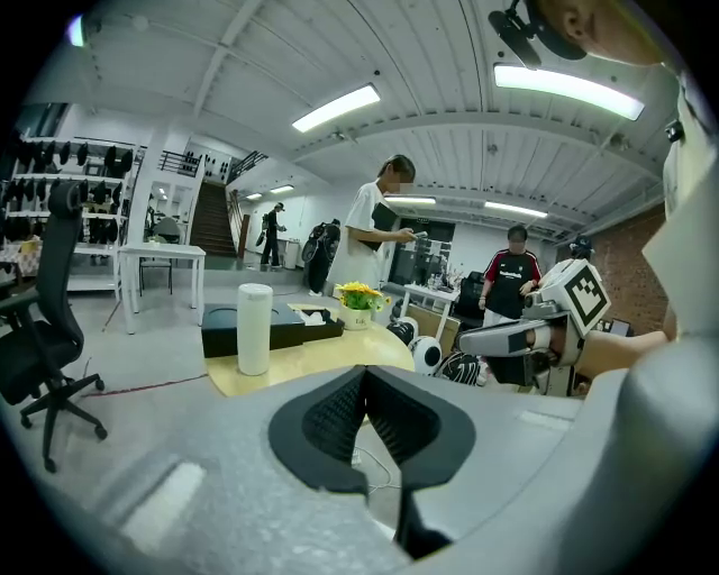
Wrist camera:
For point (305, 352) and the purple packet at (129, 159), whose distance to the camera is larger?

No purple packet visible

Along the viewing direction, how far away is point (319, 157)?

2.89 m

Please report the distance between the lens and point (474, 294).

2.33 m

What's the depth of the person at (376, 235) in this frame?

0.90 m

